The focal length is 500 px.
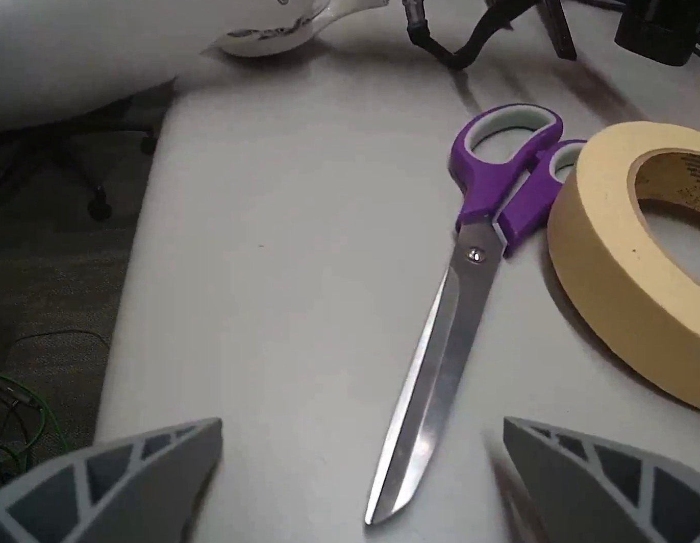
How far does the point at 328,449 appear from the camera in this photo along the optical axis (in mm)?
125

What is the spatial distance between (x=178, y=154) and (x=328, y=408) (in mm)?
142

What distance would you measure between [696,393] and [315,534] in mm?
111

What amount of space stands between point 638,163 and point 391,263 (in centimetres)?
9.3

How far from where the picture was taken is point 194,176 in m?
0.207

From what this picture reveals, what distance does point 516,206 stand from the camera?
0.591 feet

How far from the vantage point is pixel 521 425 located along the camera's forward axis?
0.108 metres

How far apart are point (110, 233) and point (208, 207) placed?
4.703 feet

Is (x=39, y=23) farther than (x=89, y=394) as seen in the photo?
No

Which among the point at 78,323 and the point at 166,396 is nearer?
the point at 166,396

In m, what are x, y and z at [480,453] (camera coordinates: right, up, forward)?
(0.034, -0.047, 0.124)

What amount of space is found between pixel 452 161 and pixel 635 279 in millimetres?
102

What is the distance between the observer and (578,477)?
0.084m

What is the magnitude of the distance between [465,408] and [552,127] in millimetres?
146

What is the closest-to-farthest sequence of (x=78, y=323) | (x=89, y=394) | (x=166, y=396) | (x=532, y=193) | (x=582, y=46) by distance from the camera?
(x=166, y=396) → (x=532, y=193) → (x=582, y=46) → (x=89, y=394) → (x=78, y=323)

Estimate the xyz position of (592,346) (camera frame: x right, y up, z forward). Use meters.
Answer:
(0.076, -0.023, 0.150)

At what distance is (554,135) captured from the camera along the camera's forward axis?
0.712ft

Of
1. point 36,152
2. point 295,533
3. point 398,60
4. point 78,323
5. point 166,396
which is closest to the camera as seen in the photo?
point 295,533

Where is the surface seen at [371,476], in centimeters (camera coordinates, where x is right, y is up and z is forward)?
(0.5, -5.1, 12.0)

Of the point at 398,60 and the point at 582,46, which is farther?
the point at 582,46

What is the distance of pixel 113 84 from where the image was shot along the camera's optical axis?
23.3cm

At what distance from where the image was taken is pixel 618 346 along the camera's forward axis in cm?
13.9

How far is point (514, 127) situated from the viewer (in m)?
0.240
